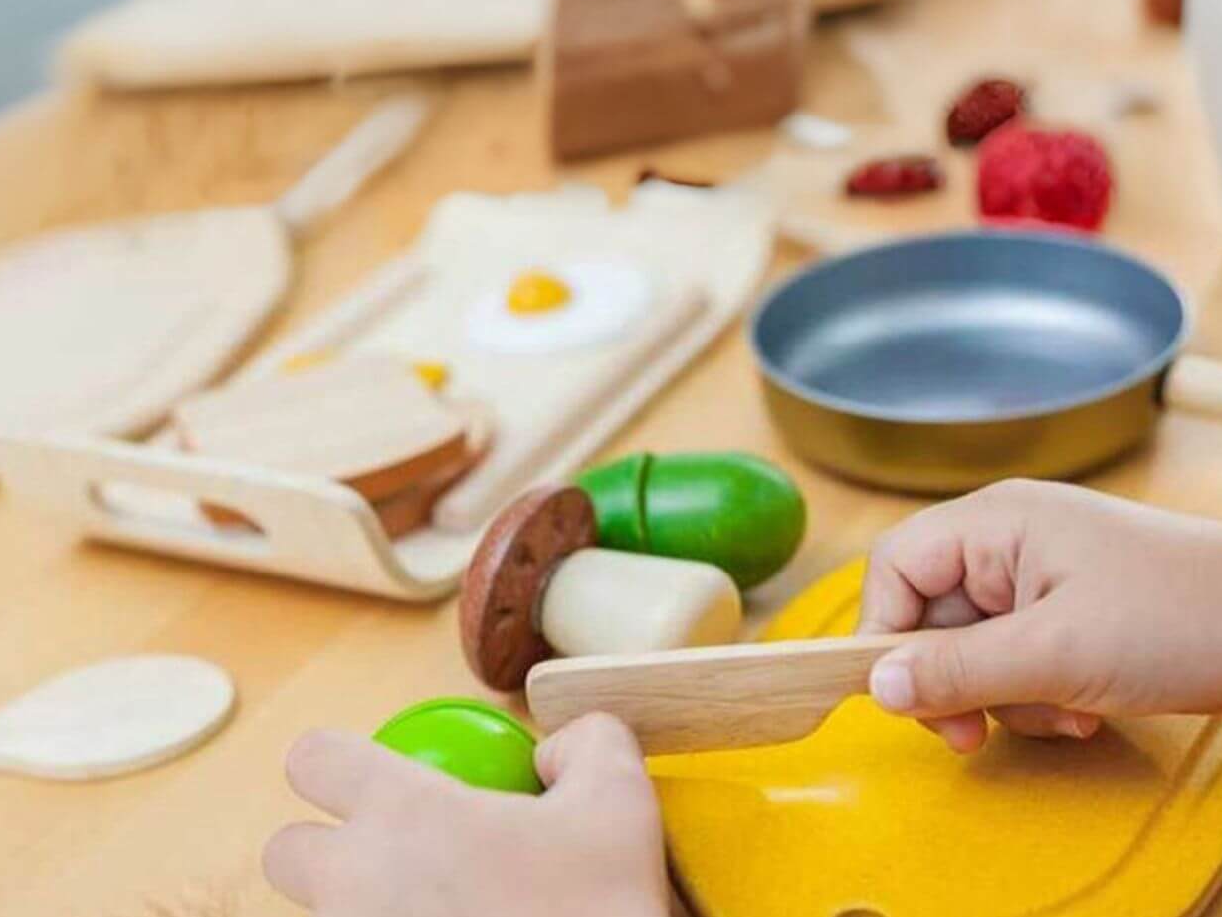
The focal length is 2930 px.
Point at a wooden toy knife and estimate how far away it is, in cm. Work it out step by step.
Location: (712, 690)
Edges: (529, 702), (912, 639)
Span in pixels = √((912 - 529)² + (702 - 639)²) = 388 px
Physical span ≈ 8.2 cm
Depth = focal length × physical span / span in pixels = 2930 × 8.2 / 388 = 61.9 cm
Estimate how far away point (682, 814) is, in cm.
62.9
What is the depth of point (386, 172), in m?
0.97
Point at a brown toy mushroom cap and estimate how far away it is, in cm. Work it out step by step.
Location: (519, 580)
Edges: (479, 679), (558, 485)
Span in pixels = √((558 - 479)² + (679 - 485)²) = 209 px
Physical span ≈ 4.8 cm
Depth = focal length × physical span / span in pixels = 2930 × 4.8 / 209 = 67.3 cm
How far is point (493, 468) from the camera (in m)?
0.76
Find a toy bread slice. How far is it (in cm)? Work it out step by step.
Location: (331, 425)
Edges: (176, 416), (466, 431)
Span in pixels = √((466 - 176)² + (431 - 416)²) = 290 px
Physical span ≈ 7.4 cm
Depth = focal length × physical span / span in pixels = 2930 × 7.4 / 290 = 74.8 cm
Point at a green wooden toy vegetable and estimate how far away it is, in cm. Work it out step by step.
Location: (702, 511)
Edges: (576, 484), (803, 529)
Span in pixels = √((803 - 576)² + (529 - 484)²) = 231 px
Physical span ≈ 5.5 cm
Depth = focal length × physical span / span in pixels = 2930 × 5.5 / 231 = 69.8 cm
